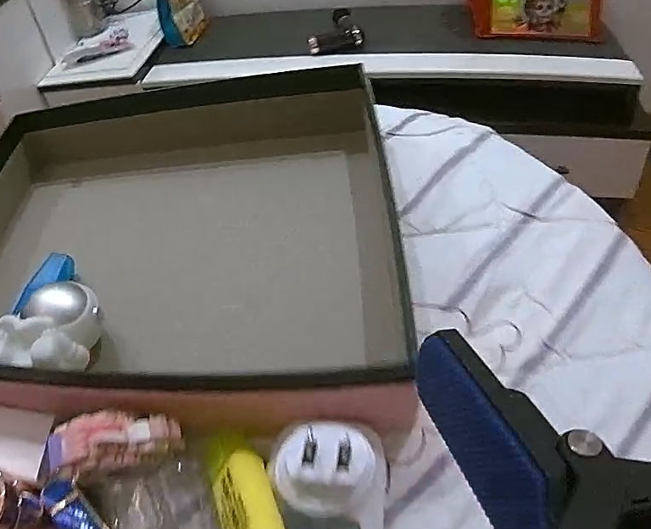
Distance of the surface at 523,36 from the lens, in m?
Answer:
That's 1.077 m.
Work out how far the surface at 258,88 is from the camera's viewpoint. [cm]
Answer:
Roughly 35.1 cm from the viewpoint.
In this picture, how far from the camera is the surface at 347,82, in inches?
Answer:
I'd say 13.8 in.
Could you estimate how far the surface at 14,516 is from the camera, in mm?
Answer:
Estimated at 170 mm.
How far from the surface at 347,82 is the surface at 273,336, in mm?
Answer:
185 mm
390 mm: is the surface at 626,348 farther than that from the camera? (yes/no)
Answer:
no
